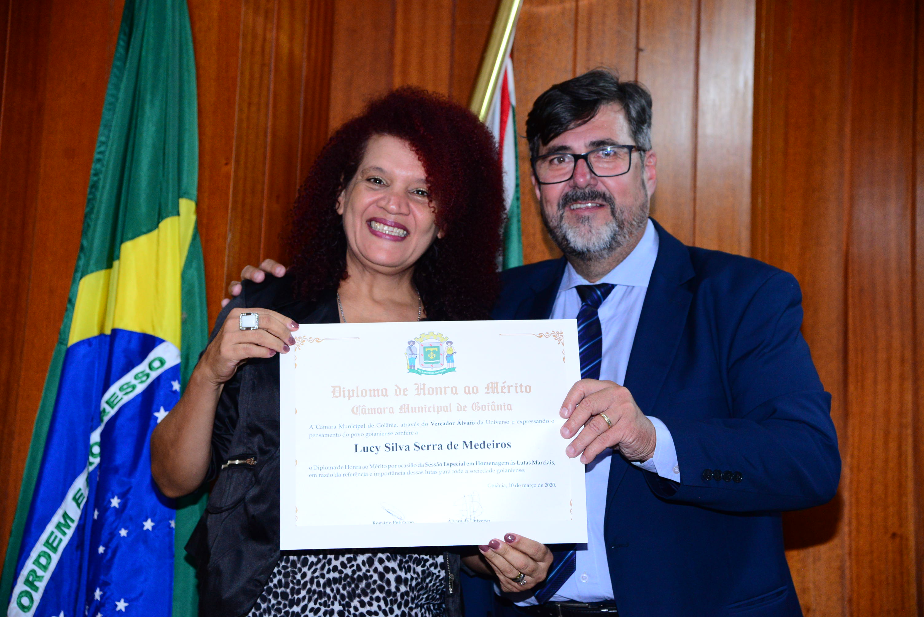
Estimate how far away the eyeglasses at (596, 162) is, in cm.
264.8
